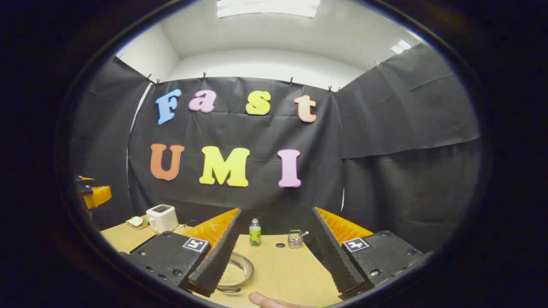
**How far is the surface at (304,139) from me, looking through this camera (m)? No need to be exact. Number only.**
1.01

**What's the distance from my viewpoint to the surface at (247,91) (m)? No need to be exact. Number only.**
1.01

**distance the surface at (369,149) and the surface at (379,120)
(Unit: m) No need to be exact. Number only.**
0.23

